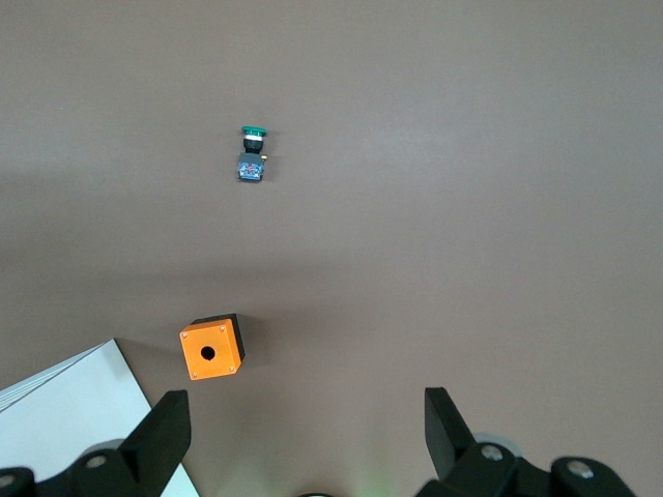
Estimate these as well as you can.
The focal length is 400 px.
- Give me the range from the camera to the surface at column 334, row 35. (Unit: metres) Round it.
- 0.59 metres
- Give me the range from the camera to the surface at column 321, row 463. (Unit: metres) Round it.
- 0.70 metres
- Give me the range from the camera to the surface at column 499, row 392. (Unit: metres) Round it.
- 0.67 metres
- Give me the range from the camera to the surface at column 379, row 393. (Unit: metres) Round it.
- 0.67 metres
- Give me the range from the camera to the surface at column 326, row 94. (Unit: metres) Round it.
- 0.61 metres
